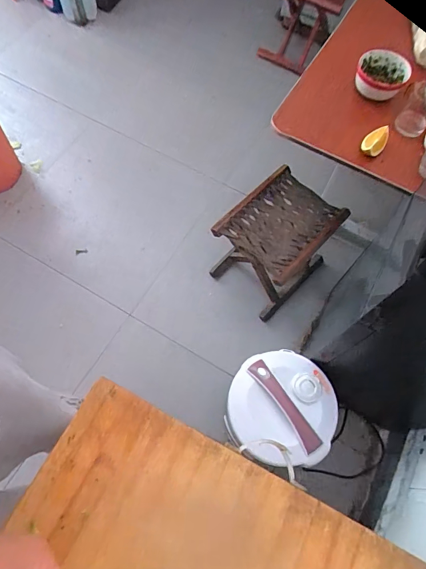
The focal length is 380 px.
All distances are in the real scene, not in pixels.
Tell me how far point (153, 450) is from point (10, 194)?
3.915ft

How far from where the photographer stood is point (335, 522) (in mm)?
333

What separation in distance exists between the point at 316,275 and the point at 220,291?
1.043 ft

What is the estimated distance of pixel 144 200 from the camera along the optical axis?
53.82 inches

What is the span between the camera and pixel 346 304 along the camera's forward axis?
3.715 feet

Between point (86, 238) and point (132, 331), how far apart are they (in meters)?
0.361

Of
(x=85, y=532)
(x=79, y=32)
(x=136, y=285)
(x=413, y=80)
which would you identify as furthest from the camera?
(x=79, y=32)

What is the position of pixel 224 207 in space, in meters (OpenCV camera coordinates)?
(0.039, -0.273, 1.356)

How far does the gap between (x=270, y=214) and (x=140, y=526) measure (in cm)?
82.8

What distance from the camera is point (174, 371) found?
3.789 feet

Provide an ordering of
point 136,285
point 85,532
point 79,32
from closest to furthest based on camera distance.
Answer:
1. point 85,532
2. point 136,285
3. point 79,32

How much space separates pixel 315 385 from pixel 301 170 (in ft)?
2.481

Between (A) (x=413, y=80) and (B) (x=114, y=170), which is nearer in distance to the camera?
(A) (x=413, y=80)

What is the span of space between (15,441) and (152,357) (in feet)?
2.334

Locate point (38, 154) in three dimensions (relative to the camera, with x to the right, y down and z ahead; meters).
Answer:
(-0.615, -0.459, 1.352)

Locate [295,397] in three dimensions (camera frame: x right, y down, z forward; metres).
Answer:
(0.189, 0.259, 0.879)

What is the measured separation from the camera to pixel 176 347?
1154 millimetres

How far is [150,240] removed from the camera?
1.324 m

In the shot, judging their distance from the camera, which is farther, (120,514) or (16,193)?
(16,193)

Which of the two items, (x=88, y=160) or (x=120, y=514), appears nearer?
(x=120, y=514)

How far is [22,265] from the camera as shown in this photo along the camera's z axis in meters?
1.213

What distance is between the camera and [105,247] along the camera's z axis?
127.5 cm

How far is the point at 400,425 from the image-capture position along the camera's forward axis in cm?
104.8
